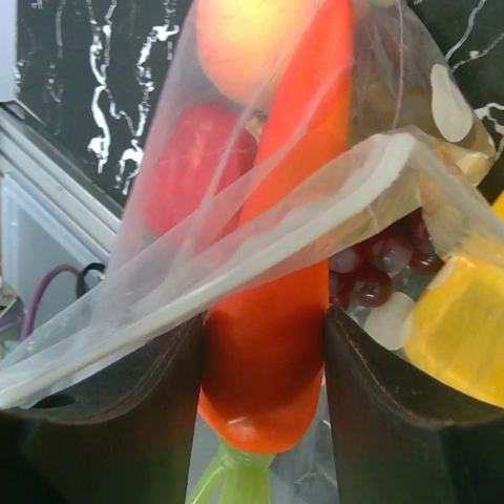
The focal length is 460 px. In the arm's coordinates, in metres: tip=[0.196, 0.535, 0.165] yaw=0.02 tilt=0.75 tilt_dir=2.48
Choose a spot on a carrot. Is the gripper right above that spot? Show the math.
Carrot: pixel (265, 368)
Going straight down, the gripper lands at: (399, 201)
Gap right in the image ≈ 0.021 m (as if seen from straight overhead; perspective puts the point's pixel left of the landing spot)
Gap up in the image ≈ -0.002 m
Image right, in the arm's axes = (cos(yaw), sin(yaw)) = (cos(0.02), sin(0.02)) = (1.000, 0.020)
Image up, in the arm's axes = (-sin(yaw), cos(yaw)) = (-0.020, 1.000)
Move = gap right · image right + gap up · image up = 0.021 · (1.000, 0.020) + (-0.002) · (-0.020, 1.000) = (0.021, -0.002) m
Goal = tip + move = (0.196, 0.535) + (0.021, -0.002) = (0.217, 0.533) m
Distance to move = √(0.021² + (-0.002)²) = 0.021 m
Lined up (within 0.02 m)? 0.021 ≥ 0.02, so no
